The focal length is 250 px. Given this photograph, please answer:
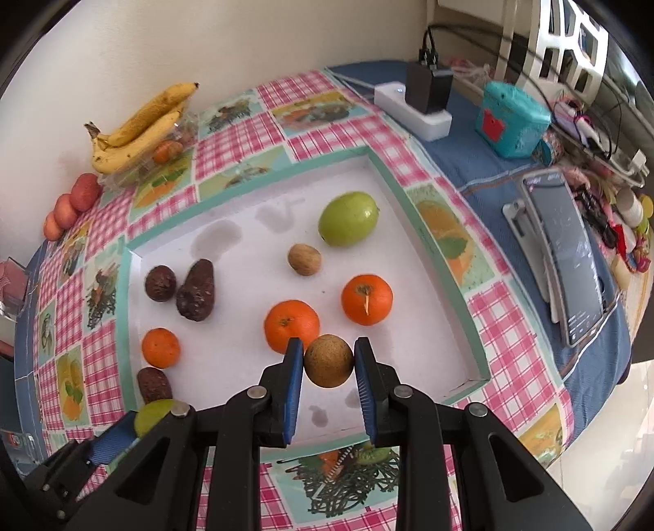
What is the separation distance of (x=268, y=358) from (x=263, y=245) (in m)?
0.100

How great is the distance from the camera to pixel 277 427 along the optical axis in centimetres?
6.5

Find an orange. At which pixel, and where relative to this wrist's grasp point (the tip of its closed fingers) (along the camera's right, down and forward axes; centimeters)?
(291, 325), offset (-2.3, -0.8, 2.9)

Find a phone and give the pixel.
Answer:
[565, 261]

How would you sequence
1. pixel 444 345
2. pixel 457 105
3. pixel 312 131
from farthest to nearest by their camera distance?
1. pixel 457 105
2. pixel 312 131
3. pixel 444 345

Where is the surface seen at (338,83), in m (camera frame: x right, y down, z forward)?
(0.022, -0.339, 0.332)

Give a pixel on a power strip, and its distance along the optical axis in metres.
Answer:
(411, 112), 0.242 metres

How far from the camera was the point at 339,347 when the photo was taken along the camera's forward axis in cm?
11.4

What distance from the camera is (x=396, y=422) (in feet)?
0.224

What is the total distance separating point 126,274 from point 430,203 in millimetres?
328

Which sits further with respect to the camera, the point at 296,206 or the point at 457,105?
the point at 457,105

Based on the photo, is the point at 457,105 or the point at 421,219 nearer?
the point at 421,219

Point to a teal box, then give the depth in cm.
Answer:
(512, 119), 18.3 cm

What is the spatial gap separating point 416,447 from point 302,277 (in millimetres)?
165

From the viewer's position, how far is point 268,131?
0.926ft

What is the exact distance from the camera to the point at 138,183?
307 mm

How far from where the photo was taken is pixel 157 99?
0.240 meters

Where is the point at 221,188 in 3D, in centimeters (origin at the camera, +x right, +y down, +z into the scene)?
(-11.9, -10.5, 25.5)

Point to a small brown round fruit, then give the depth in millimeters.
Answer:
(328,366), 110 millimeters

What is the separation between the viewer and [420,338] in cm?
17.5

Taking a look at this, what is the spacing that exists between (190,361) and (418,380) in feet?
0.617

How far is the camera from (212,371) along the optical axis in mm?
184
